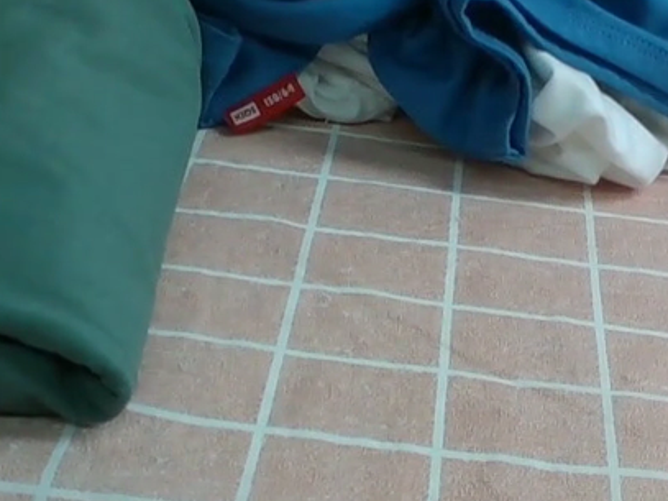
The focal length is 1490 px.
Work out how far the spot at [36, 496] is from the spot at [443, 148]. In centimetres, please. Approx. 25.6cm
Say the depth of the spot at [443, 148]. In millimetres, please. Approx. 573mm
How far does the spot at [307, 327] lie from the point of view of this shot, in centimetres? Approx. 44.9cm
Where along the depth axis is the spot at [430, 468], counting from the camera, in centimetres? Approx. 39.2cm
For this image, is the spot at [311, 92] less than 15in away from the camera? No
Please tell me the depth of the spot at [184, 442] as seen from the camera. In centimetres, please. Approx. 39.2cm
